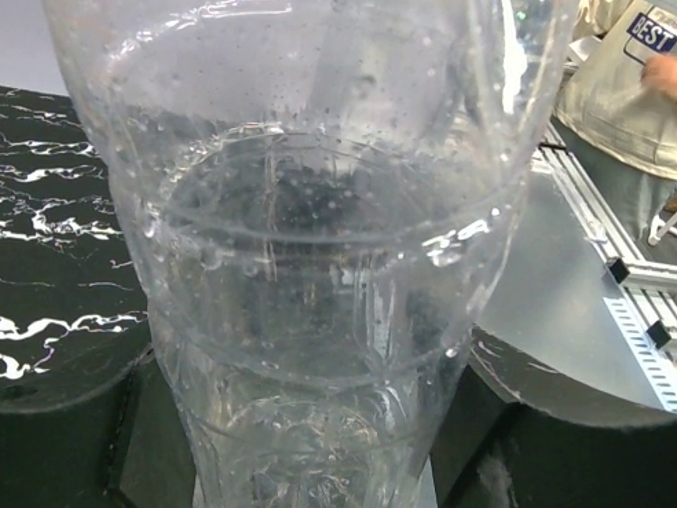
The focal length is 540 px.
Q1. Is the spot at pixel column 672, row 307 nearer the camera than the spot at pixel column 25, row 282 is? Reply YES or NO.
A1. NO

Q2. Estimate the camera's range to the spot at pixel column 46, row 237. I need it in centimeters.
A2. 56.5

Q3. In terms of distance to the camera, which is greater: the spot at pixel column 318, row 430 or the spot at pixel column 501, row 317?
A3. spot at pixel column 501, row 317

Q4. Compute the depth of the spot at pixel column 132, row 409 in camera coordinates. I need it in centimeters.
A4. 7.9

